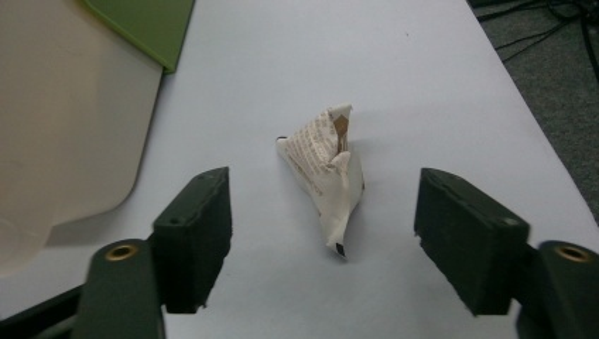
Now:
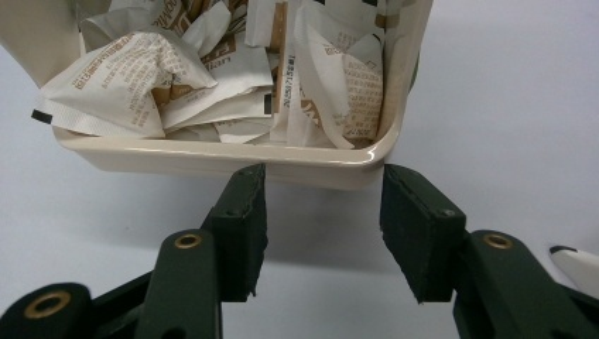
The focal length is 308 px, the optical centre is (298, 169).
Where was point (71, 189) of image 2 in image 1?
out of view
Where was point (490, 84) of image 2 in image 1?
[273, 20]
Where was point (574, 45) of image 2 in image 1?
out of view
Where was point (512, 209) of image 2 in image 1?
[260, 118]
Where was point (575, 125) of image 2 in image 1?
[329, 42]
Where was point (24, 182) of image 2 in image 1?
out of view
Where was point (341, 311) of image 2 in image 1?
[106, 222]
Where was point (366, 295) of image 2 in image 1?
[128, 206]
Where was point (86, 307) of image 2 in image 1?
on the gripper
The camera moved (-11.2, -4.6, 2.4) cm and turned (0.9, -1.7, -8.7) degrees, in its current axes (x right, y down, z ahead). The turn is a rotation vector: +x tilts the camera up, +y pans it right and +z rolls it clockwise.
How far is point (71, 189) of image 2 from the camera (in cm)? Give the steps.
In image 1: out of view, so can't triangulate
Depth by eye ~ 18.4 cm
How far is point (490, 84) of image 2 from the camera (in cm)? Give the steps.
In image 1: (273, 20)
Lens distortion: small
Without the rotation = (273, 20) rotated by (-0.9, 1.7, 8.7) degrees = (305, 25)
Shift in x = 305 - 490 = -185 px
Pixels from centre = 305 - 298 = 7 px
Depth = (focal length * move right - pixels from centre * move ahead) / shift = (308 * (-11.2) - 7 * 2.4) / (-185) = (-3449.6 - 16.8) / (-185) = -3466.4 / (-185) = 18.7 cm
